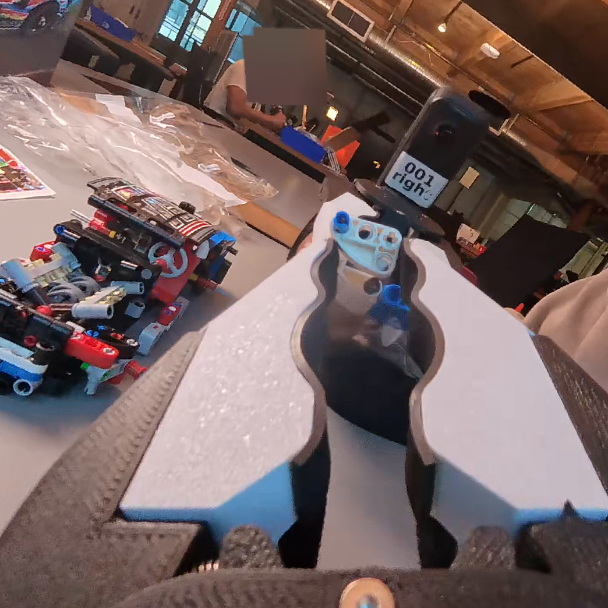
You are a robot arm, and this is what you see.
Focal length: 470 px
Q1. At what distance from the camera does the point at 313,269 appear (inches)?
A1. 4.6 in

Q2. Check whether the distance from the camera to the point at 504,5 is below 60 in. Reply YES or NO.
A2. NO

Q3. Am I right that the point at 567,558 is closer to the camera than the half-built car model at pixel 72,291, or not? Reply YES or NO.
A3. YES

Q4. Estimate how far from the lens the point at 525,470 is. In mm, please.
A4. 65 mm

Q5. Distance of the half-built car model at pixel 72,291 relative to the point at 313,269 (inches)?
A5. 6.9 in

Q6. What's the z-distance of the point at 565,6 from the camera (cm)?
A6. 348.7 cm

